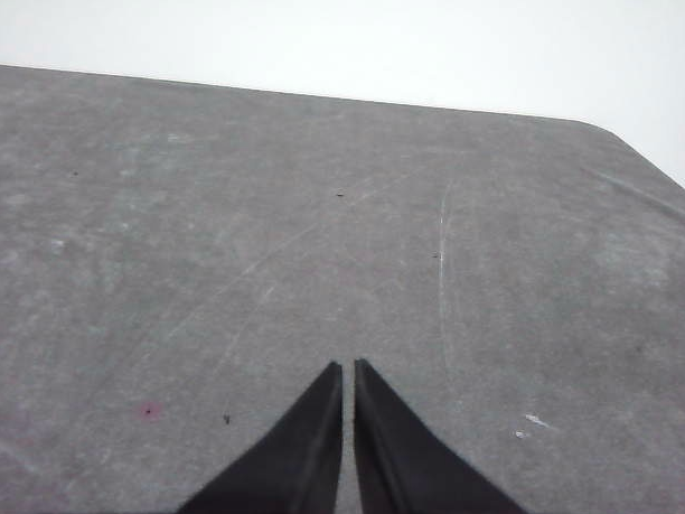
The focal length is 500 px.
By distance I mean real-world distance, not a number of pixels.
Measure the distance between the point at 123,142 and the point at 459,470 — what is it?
50.0 cm

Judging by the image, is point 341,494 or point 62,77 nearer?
point 341,494

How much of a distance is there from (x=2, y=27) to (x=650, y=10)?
31.67 inches

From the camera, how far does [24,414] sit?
0.235 metres

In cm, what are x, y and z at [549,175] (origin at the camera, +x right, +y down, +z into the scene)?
(22.1, -8.7, 54.1)

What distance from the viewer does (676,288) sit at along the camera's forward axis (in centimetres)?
38.1

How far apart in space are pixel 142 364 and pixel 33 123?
37.0 cm

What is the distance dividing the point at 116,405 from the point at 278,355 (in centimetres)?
8.3

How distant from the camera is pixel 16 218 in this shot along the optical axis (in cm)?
36.8

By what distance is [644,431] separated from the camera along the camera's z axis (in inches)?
10.36

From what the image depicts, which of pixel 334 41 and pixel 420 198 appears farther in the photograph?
pixel 334 41

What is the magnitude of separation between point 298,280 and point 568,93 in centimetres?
52.9

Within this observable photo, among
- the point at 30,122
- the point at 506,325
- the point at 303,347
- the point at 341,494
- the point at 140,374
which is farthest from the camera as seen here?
the point at 30,122

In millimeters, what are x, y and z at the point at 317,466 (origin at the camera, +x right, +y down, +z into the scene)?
(-4, 32, 78)

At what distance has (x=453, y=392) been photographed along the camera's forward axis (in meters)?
0.272

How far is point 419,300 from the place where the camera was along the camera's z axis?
336mm

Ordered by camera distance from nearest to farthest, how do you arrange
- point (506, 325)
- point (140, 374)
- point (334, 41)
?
point (140, 374), point (506, 325), point (334, 41)

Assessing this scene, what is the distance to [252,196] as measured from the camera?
43.3 centimetres

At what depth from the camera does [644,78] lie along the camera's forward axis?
0.666 m

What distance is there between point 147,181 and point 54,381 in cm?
22.3

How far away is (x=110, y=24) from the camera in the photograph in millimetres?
635

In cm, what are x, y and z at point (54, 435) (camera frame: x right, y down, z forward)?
(-12.8, 7.9, 22.8)

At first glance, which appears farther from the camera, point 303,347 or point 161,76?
point 161,76
